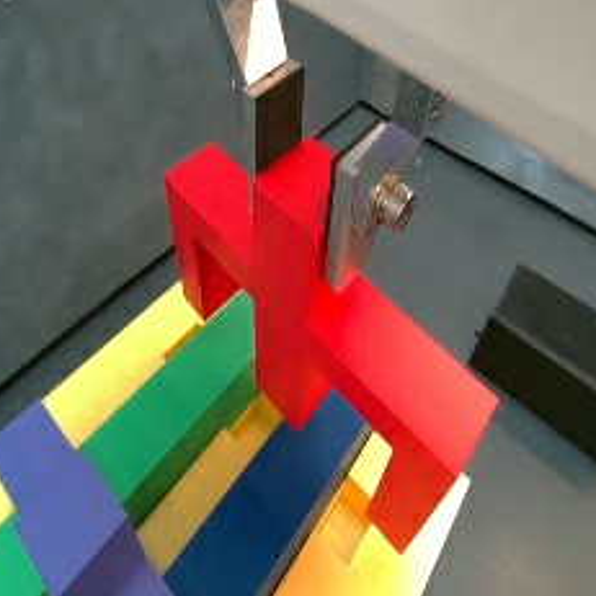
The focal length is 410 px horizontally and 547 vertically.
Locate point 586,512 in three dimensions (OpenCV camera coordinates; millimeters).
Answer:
(209, 117, 297)

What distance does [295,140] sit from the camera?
148 millimetres

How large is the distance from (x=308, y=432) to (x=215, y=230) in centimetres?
10.2

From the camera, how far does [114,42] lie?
384 millimetres

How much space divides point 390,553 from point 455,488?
0.05 metres

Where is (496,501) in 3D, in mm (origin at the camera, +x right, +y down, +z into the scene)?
(145, 112, 296)

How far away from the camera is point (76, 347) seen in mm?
343

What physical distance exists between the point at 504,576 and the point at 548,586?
2.8 cm

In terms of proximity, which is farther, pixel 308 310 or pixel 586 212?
pixel 586 212

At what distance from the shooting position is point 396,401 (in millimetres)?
138

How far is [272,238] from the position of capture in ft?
0.47

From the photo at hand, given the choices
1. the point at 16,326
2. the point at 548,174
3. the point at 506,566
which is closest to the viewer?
the point at 506,566

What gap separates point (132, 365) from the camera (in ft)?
0.90

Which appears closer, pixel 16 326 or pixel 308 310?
pixel 308 310

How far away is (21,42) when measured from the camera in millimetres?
336

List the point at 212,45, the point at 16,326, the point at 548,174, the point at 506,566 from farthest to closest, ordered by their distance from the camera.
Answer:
the point at 548,174 > the point at 212,45 > the point at 16,326 > the point at 506,566

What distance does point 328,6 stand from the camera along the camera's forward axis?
0.267ft

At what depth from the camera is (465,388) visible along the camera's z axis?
0.467 ft

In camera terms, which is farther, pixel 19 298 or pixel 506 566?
pixel 19 298

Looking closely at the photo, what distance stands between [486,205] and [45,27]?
0.48 meters

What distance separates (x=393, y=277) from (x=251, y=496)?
263 millimetres

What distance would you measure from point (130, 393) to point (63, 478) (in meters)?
0.11

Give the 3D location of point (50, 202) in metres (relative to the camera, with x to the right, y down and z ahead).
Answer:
(-0.215, -0.062, 0.341)
